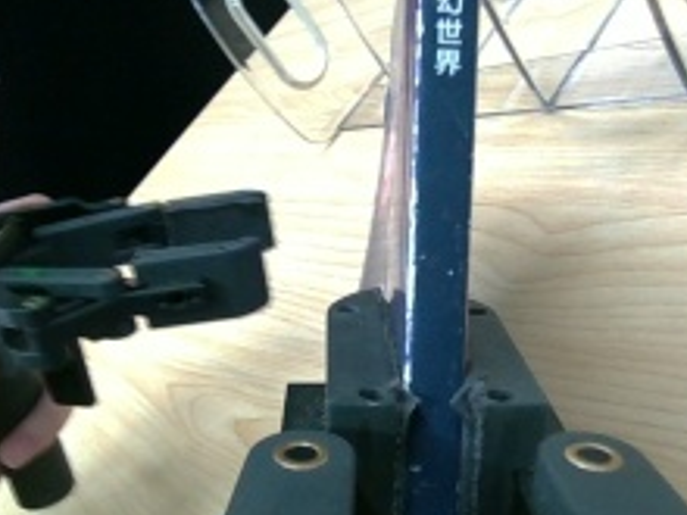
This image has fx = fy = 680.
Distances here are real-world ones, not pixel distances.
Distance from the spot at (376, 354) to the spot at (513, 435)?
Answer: Taking depth into account, the spot at (513, 435) and the spot at (376, 354) are 23 mm apart.
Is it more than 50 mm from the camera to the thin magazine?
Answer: Yes
